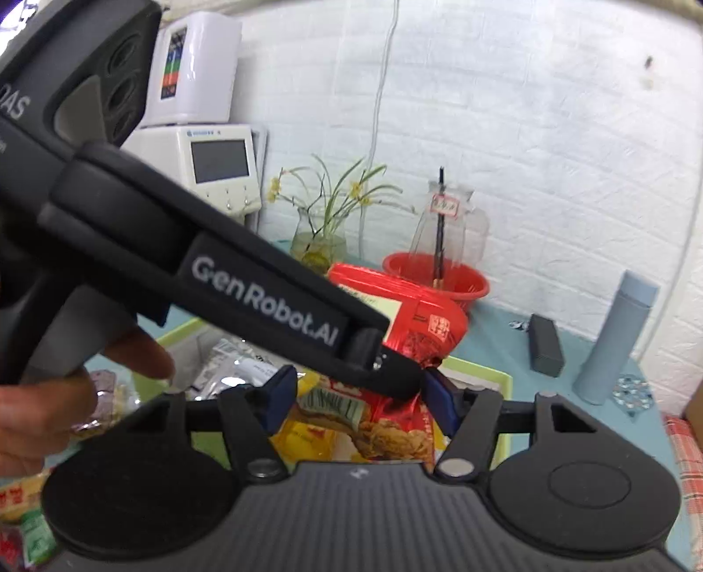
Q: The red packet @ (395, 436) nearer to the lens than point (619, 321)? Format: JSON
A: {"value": true}
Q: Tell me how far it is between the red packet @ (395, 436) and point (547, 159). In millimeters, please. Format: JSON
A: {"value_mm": 568}
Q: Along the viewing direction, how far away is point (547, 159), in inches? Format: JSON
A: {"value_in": 19.1}
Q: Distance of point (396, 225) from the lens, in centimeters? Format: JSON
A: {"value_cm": 66.8}
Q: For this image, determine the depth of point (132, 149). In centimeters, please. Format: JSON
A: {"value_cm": 64.6}
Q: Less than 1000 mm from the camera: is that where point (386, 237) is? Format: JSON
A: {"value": true}
